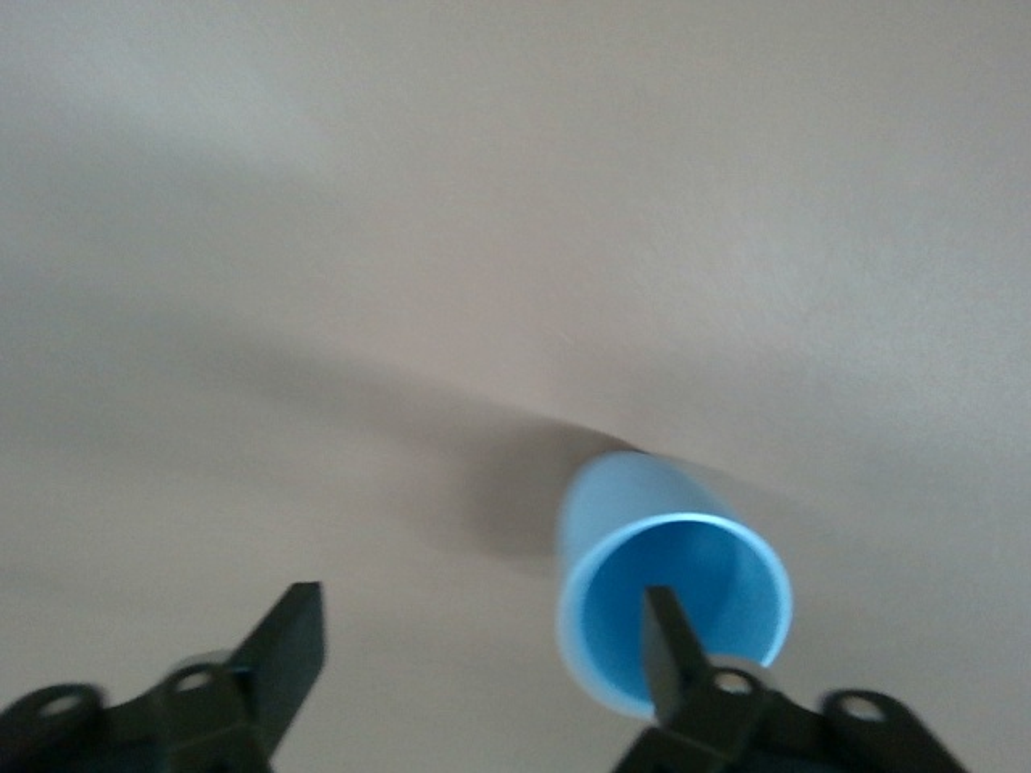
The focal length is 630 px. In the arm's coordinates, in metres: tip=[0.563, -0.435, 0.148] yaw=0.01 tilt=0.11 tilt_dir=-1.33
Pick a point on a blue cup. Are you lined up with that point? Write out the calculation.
Blue cup: pixel (638, 527)
Spot straight below the gripper: (491, 468)
Error right in the image ≈ 0.047 m
Error up in the image ≈ 0.016 m (measured in the arm's xy plane; from this camera angle, the point appears below the landing spot)
Image right, in the arm's axes = (cos(yaw), sin(yaw)) = (cos(0.01), sin(0.01)) = (1.000, 0.010)
Image up, in the arm's axes = (-sin(yaw), cos(yaw)) = (-0.010, 1.000)
Move = error right × image right + error up × image up = 0.047 × (1.000, 0.010) + 0.016 × (-0.010, 1.000) = (0.047, 0.016) m
Target = tip + move = (0.563, -0.435) + (0.047, 0.016) = (0.610, -0.419) m
Distance to move = √(0.047² + 0.016²) = 0.050 m
Lined up (within 0.02 m)? 0.050 ≥ 0.02, so no
